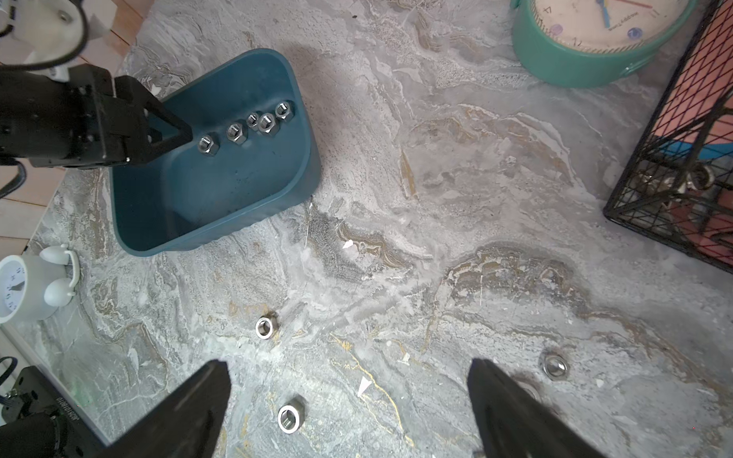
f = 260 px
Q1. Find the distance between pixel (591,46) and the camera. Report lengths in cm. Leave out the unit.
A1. 23.8

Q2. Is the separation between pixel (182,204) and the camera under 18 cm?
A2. no

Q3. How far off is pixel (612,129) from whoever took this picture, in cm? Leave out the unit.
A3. 26.0

